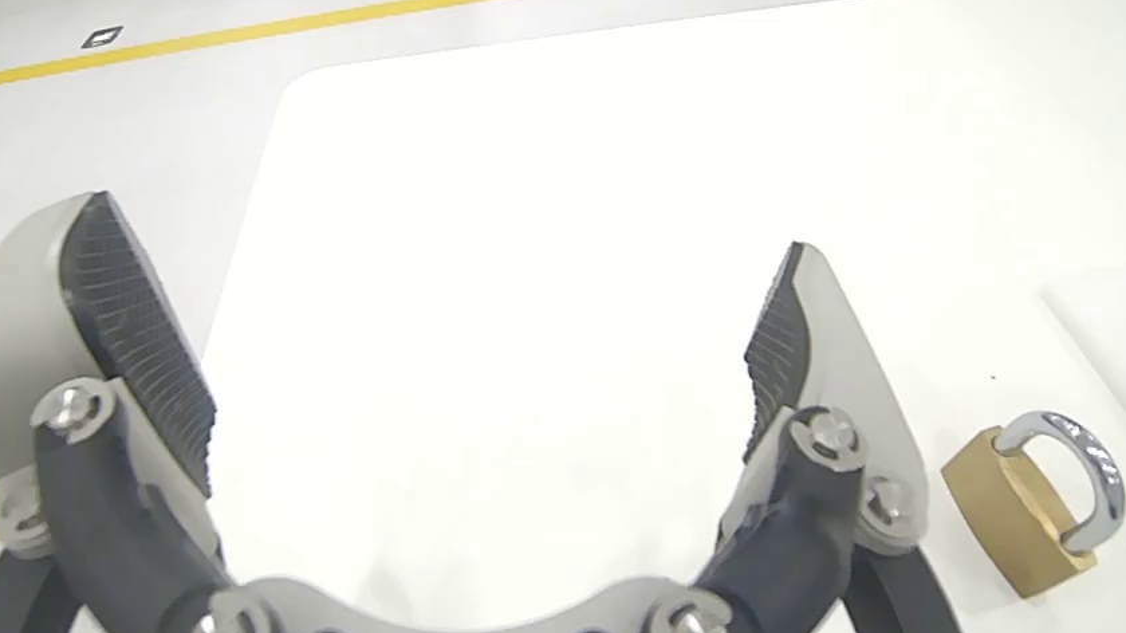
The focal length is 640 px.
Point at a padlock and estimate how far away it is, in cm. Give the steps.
Pixel: (1004, 499)
Opposite edges: (1004, 429), (1087, 569)
Size in the image = sqrt((1087 - 1004)**2 + (569 - 429)**2) = 163 px
Physical size ~ 4.4 cm
Distance = focal length * physical size / size in the image = 640 * 4.4 / 163 = 17.3 cm
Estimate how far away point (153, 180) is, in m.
1.610
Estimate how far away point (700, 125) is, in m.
0.367
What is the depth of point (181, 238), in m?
1.446
